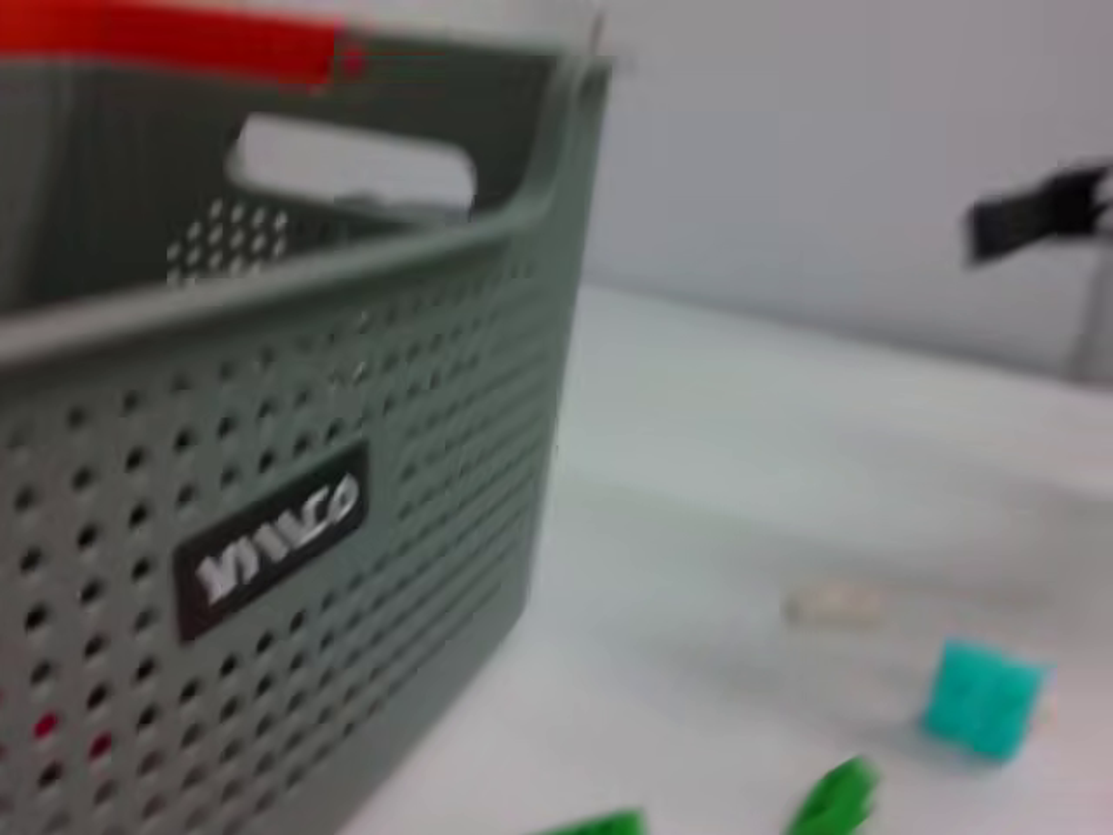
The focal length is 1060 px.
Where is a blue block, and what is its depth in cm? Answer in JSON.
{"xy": [983, 691], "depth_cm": 34.6}
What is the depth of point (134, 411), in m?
0.176
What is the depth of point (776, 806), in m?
0.317
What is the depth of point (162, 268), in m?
0.443
